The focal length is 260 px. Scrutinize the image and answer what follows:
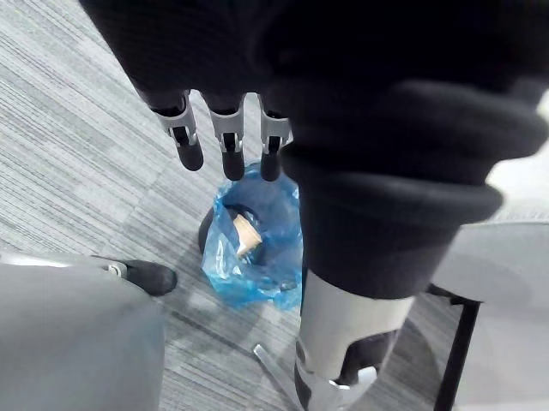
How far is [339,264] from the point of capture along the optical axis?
62mm

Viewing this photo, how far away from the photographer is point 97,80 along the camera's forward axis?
539 millimetres

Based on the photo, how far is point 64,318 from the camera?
0.459 ft

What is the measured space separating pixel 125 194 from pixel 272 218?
308 millimetres

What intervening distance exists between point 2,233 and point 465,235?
2.644 ft

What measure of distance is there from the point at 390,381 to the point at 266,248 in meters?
0.576

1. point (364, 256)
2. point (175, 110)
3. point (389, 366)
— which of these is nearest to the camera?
point (364, 256)

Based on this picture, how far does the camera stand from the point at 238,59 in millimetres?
62

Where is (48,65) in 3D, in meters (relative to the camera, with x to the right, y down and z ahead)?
(-0.458, -0.292, 0.506)

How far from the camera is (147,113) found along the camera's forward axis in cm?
57.4

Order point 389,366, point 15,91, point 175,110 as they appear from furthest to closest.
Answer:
point 389,366
point 15,91
point 175,110

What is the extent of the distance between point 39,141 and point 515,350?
4.309 feet

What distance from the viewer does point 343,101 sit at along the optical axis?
48 mm

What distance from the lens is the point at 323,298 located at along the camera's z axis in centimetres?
6.9

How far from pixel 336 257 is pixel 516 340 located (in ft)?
3.537

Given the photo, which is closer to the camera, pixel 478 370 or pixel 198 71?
pixel 198 71

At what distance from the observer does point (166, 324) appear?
54.9 cm

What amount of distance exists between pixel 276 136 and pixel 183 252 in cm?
50.7

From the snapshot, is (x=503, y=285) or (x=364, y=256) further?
(x=503, y=285)

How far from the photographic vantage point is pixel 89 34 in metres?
0.542

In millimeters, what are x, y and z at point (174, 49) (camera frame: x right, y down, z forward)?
(-26, -40, 63)

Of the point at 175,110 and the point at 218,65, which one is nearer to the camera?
the point at 218,65

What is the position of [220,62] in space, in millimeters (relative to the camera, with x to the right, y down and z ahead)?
(-15, -38, 65)
